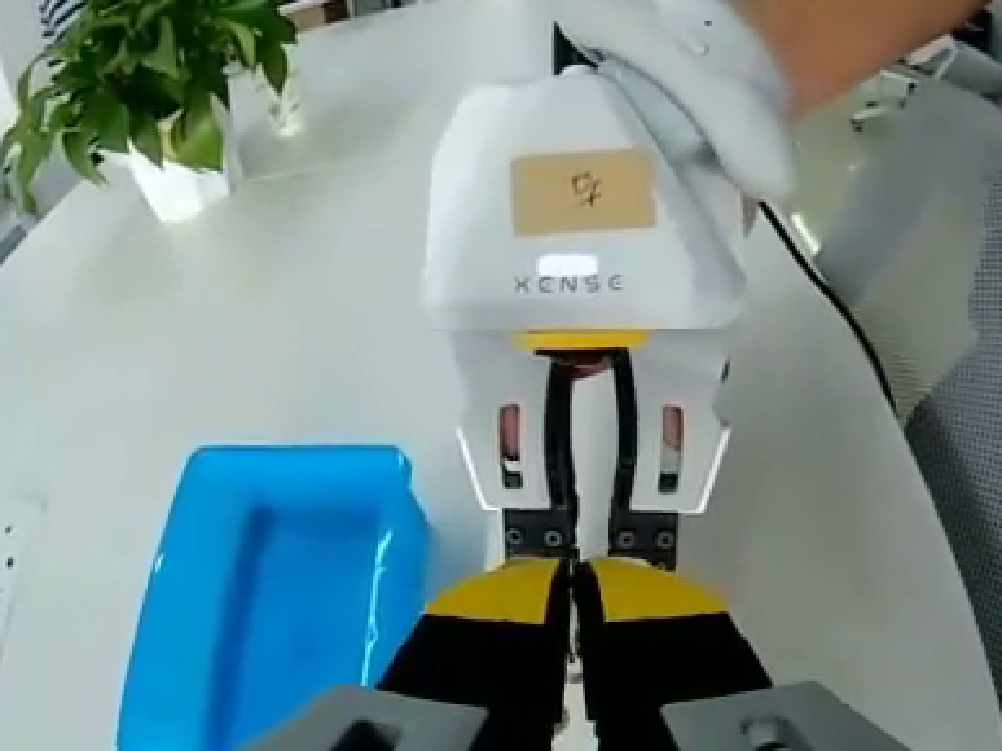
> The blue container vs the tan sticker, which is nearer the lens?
the tan sticker
